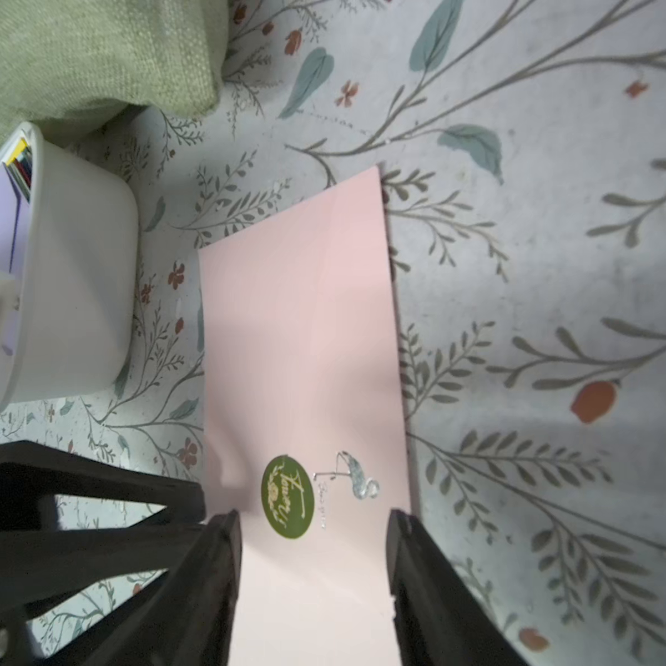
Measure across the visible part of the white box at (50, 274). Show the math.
Physical size: about 13.2 cm
Opposite edges: (40, 398), (62, 149)
Size in pixels = sqrt((62 - 40)^2 + (398 - 149)^2) = 250 px
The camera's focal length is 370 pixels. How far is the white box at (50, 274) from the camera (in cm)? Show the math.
Distance from the camera = focal length * physical size / size in pixels = 370 * 13.2 / 250 = 19.5 cm
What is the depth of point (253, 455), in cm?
16.8
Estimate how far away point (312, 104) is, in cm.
16.6
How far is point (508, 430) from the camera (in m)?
0.11
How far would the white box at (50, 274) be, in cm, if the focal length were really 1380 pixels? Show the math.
Distance from the camera = focal length * physical size / size in pixels = 1380 * 13.2 / 250 = 72.9 cm
